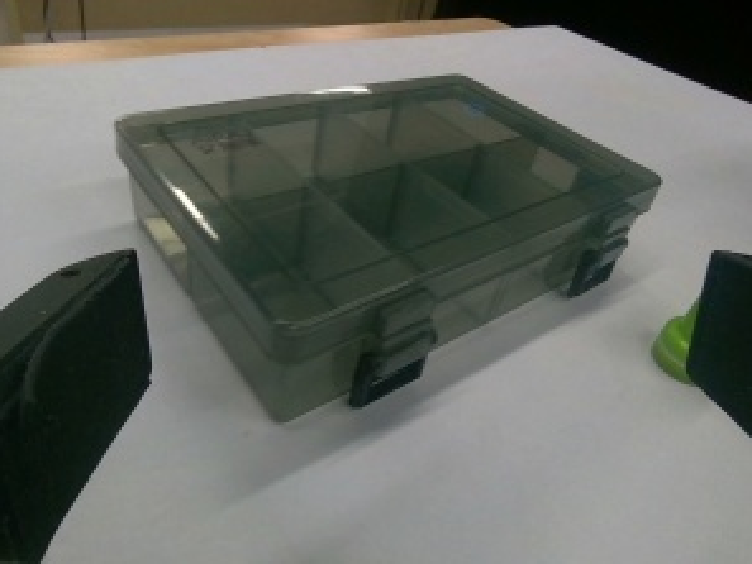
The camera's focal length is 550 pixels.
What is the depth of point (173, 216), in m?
0.187
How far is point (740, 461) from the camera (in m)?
0.189
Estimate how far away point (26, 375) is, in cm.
6.2
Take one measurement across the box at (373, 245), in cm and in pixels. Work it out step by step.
Actual size ~ 19.9 cm
Opposite edges: (175, 271), (645, 211)
Size in pixels = sqrt((645 - 175)**2 + (271 - 211)**2) = 474 px
